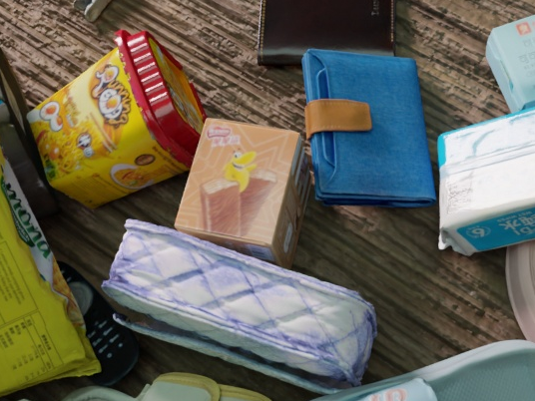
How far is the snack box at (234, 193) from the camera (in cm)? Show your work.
Endpoints: (272, 127), (235, 251)
Real span ~ 10.2 cm
Apparent span = sqrt((272 - 235)**2 + (251 - 127)**2) = 129 px
Focal length ~ 920 px
Distance from the camera = focal length * real span / apparent span = 920 * 10.2 / 129 = 72.7 cm
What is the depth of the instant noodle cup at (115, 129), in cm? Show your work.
Endpoints: (49, 185), (181, 65)
Real span ~ 14.9 cm
Apparent span = sqrt((181 - 49)**2 + (185 - 65)**2) = 178 px
Distance from the camera = focal length * real span / apparent span = 920 * 14.9 / 178 = 77.0 cm
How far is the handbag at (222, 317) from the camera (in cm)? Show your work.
Endpoints: (110, 265), (370, 353)
Real span ~ 20.0 cm
Apparent span = sqrt((370 - 110)**2 + (353 - 265)**2) = 274 px
Distance from the camera = focal length * real span / apparent span = 920 * 20.0 / 274 = 67.2 cm
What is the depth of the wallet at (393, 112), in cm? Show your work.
Endpoints: (369, 54), (369, 205)
Real span ~ 12.3 cm
Apparent span = 205 - 54 = 151 px
Distance from the camera = focal length * real span / apparent span = 920 * 12.3 / 151 = 74.9 cm
